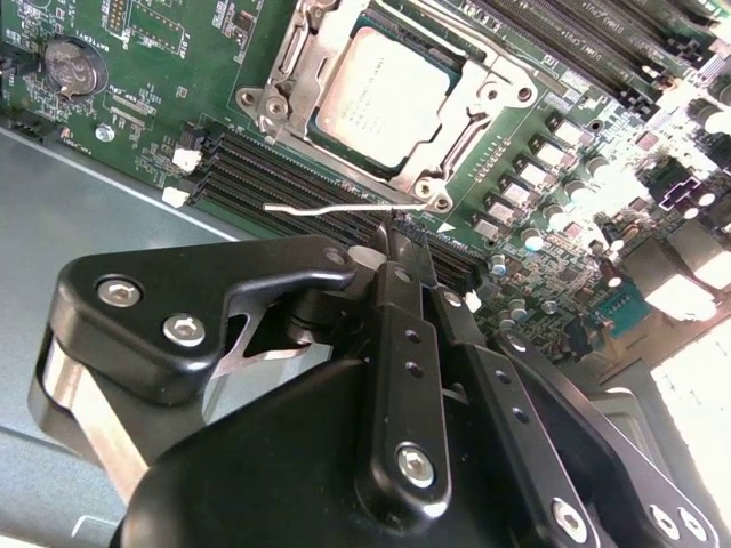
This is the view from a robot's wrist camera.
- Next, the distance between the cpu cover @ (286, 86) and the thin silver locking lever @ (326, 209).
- 0.056 metres
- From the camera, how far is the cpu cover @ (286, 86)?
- 0.175 metres
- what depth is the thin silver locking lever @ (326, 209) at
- 0.208 metres
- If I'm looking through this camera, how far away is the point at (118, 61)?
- 0.179 metres
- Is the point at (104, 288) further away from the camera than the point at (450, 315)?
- no
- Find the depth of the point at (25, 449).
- 0.123 metres
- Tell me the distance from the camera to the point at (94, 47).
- 0.177 metres
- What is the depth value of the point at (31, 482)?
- 0.117 metres
